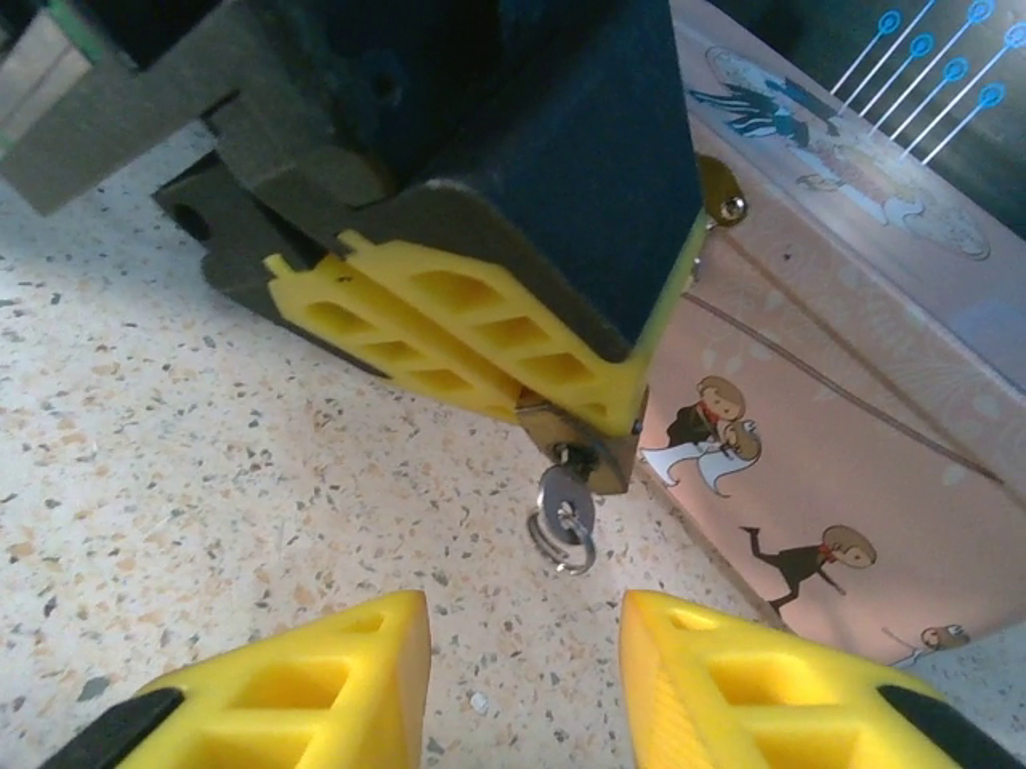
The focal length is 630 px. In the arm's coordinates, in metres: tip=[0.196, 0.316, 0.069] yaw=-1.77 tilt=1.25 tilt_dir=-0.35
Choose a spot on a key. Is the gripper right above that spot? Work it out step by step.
Key: pixel (565, 516)
Where the gripper would land: (413, 729)
Offset right in the image ≈ 0.008 m
Offset up in the image ≈ 0.021 m
Image right, in the arm's axes = (cos(yaw), sin(yaw)) = (cos(-1.77), sin(-1.77)) = (-0.198, -0.980)
Image up, in the arm's axes = (-sin(yaw), cos(yaw)) = (0.980, -0.198)
Move = offset right * image right + offset up * image up = 0.008 * (-0.198, -0.980) + 0.021 * (0.980, -0.198) = (0.019, -0.012) m
Target = tip + move = (0.196, 0.316) + (0.019, -0.012) = (0.215, 0.304) m
Length of the move = sqrt(0.019^2 + (-0.012)^2) = 0.022 m
Lined up (within 0.02 m)? 0.022 >= 0.02, so no
